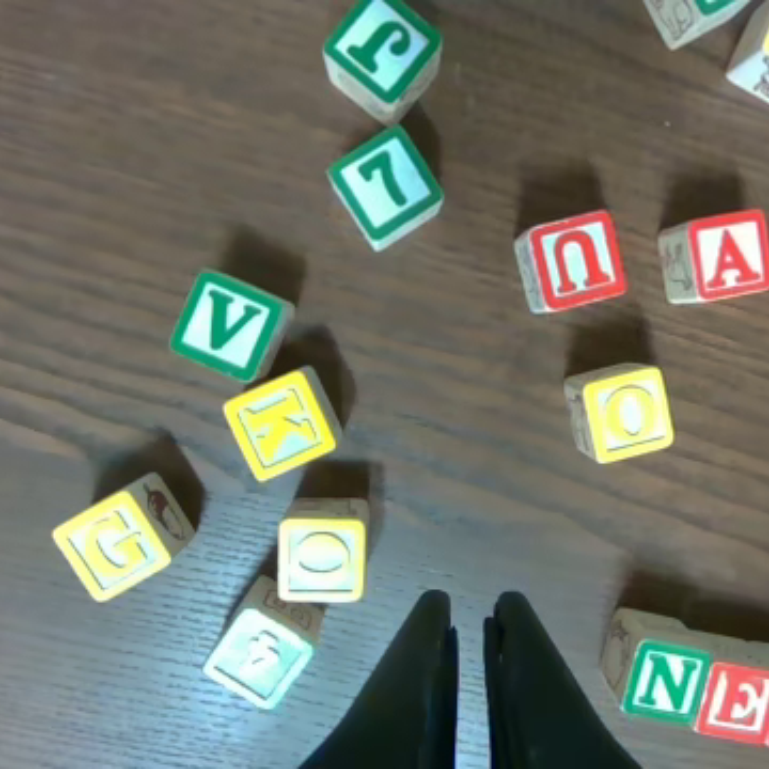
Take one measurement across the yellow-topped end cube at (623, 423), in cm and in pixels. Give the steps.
Physical span ~ 3.3 cm
Edge pixels: (609, 367), (631, 456)
Span in pixels = sqrt((631 - 609)**2 + (456 - 367)**2) = 92 px
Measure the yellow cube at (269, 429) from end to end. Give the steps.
Physical span ~ 3.3 cm
Edge pixels: (237, 444), (327, 404)
Span in pixels = sqrt((327 - 237)**2 + (444 - 404)**2) = 98 px
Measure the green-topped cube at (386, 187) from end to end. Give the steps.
Physical span ~ 3.2 cm
Edge pixels: (361, 147), (413, 228)
Span in pixels = sqrt((413 - 361)**2 + (228 - 147)**2) = 96 px
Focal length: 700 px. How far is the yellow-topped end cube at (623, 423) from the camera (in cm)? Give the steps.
Depth = focal length * physical span / span in pixels = 700 * 3.3 / 92 = 25.1 cm
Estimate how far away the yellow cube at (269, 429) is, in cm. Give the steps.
Depth = focal length * physical span / span in pixels = 700 * 3.3 / 98 = 23.6 cm
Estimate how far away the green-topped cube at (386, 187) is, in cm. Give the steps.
Depth = focal length * physical span / span in pixels = 700 * 3.2 / 96 = 23.3 cm
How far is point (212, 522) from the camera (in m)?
0.268
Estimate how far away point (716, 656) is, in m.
0.265
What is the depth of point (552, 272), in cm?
24.3
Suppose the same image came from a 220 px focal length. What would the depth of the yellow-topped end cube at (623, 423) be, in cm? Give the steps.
Depth = focal length * physical span / span in pixels = 220 * 3.3 / 92 = 7.9 cm
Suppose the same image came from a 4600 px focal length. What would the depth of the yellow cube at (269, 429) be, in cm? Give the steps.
Depth = focal length * physical span / span in pixels = 4600 * 3.3 / 98 = 154.9 cm
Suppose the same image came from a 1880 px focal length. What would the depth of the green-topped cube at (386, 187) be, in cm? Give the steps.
Depth = focal length * physical span / span in pixels = 1880 * 3.2 / 96 = 62.7 cm
